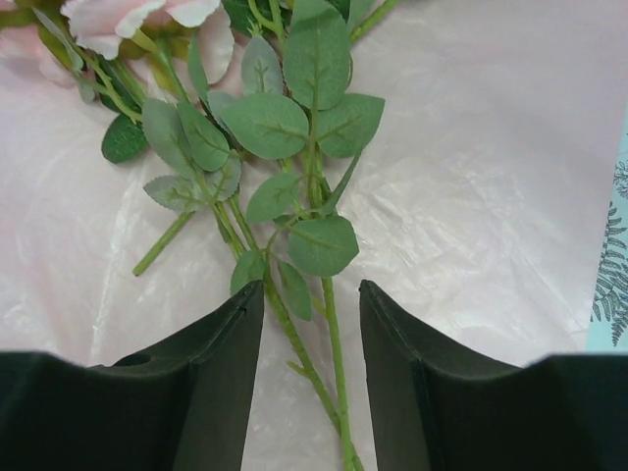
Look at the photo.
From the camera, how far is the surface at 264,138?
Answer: 0.193 metres.
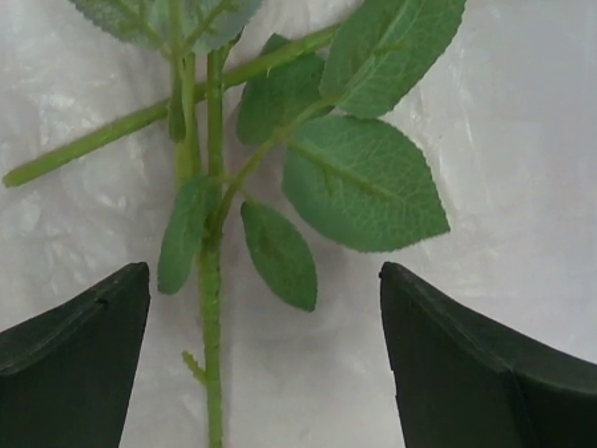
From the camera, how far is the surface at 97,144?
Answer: 0.154 metres.
